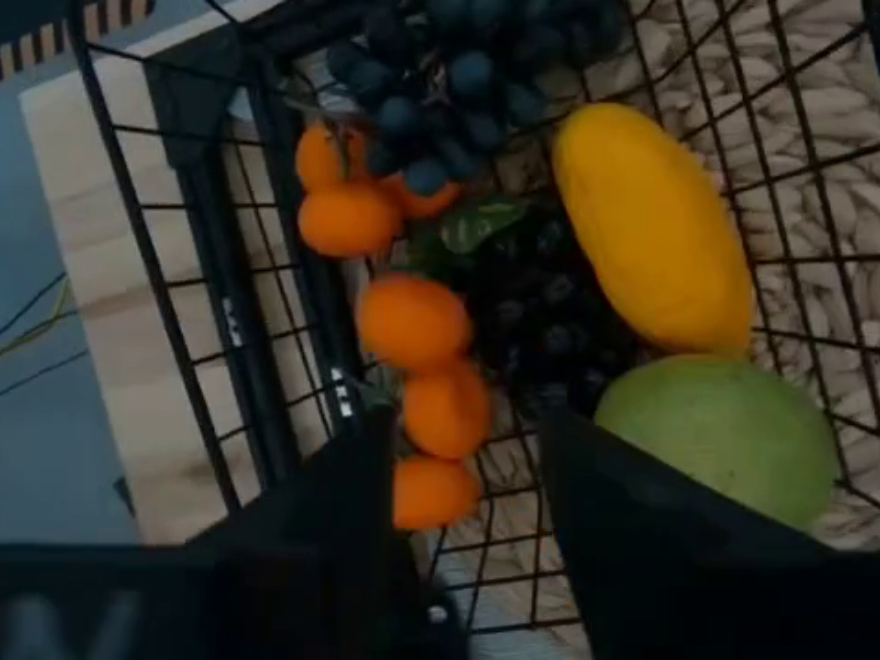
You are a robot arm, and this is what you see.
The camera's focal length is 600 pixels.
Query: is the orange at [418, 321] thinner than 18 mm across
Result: No.
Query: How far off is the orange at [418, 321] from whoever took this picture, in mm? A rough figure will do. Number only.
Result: 232
